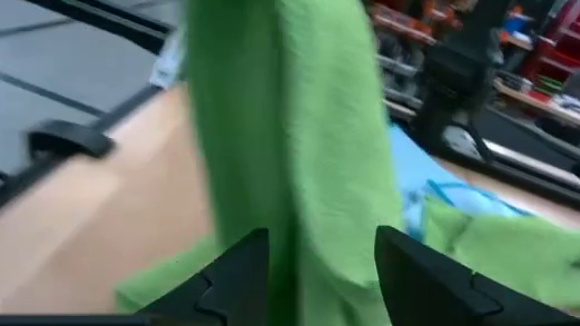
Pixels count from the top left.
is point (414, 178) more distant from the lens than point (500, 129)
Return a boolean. false
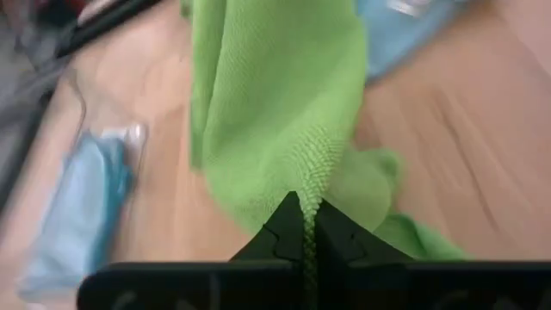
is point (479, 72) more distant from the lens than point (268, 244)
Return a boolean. true
